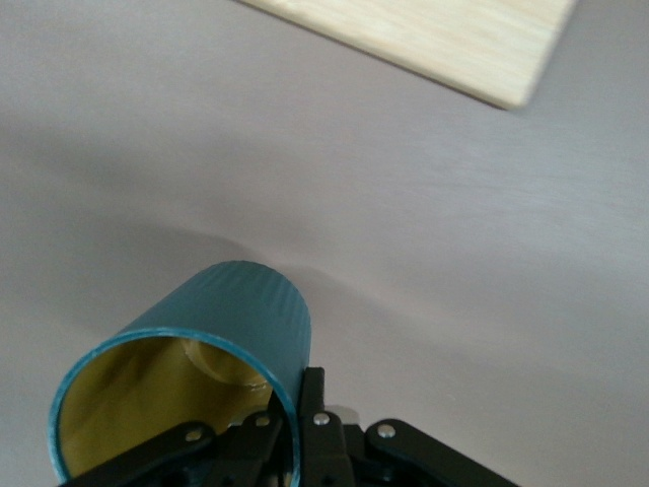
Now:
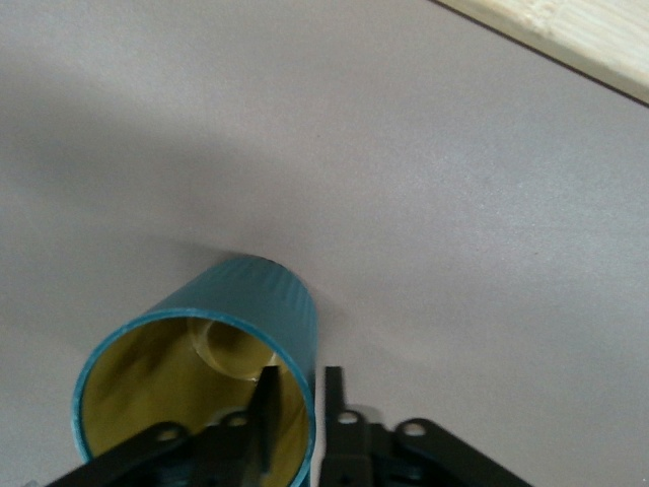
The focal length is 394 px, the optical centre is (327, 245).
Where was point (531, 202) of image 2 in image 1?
[320, 157]
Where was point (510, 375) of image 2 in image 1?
[324, 309]
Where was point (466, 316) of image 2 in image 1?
[279, 258]
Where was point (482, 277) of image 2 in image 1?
[287, 224]
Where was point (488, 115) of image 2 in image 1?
[270, 84]
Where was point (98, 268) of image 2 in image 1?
out of view
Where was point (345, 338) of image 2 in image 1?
[178, 282]
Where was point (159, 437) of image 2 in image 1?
on the gripper
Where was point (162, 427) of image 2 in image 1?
on the gripper
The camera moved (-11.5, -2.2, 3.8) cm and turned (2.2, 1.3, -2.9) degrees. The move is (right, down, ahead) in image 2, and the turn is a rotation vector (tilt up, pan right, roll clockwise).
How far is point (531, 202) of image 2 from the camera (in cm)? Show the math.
Same point in image 1: (320, 157)
Lens distortion: small
With the camera's turn undone = (320, 157) rotated by (-2.2, -1.3, 2.9) degrees = (315, 172)
Parallax in x = 315 - 531 = -216 px
Pixels from centre = 315 - 327 = -12 px
Depth = (focal length * move right - pixels from centre * move ahead) / parallax = (394 * (-11.5) - (-12) * 3.8) / (-216) = (-4531 - (-45.6)) / (-216) = -4485.4 / (-216) = 20.8 cm
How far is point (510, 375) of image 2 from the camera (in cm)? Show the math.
Same point in image 1: (324, 309)
Lens distortion: small
With the camera's turn undone = (324, 309) rotated by (-2.2, -1.3, 2.9) degrees = (311, 324)
Parallax in x = 311 - 510 = -199 px
Pixels from centre = 311 - 327 = -16 px
Depth = (focal length * move right - pixels from centre * move ahead) / parallax = (394 * (-11.5) - (-16) * 3.8) / (-199) = (-4531 - (-60.8)) / (-199) = -4470.2 / (-199) = 22.5 cm
